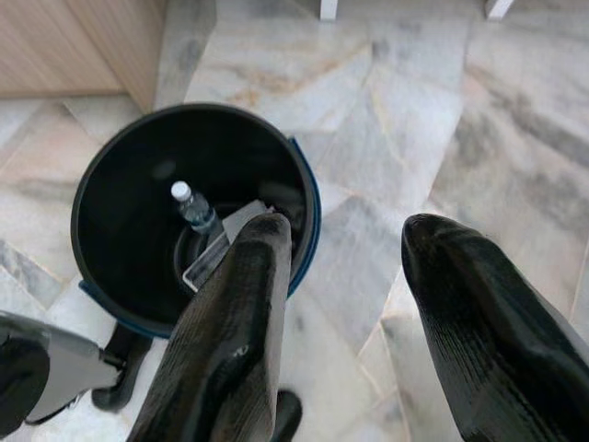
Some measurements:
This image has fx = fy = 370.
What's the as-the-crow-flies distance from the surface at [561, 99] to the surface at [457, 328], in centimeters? about 97.1 cm
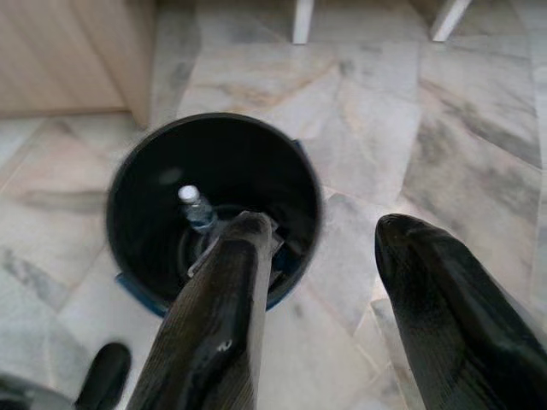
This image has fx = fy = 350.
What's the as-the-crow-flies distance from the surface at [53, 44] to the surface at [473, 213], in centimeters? about 89.9 cm
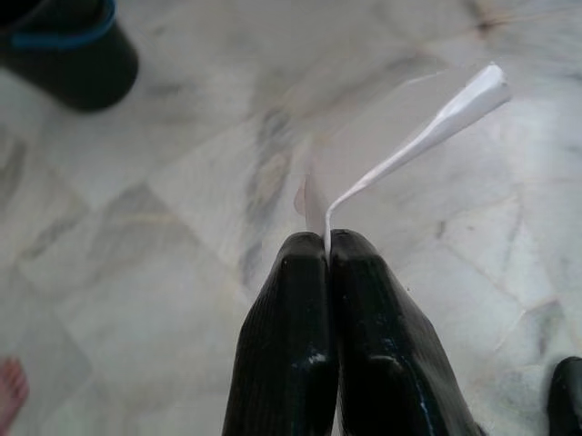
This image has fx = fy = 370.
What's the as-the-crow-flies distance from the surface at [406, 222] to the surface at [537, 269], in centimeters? about 23.8 cm
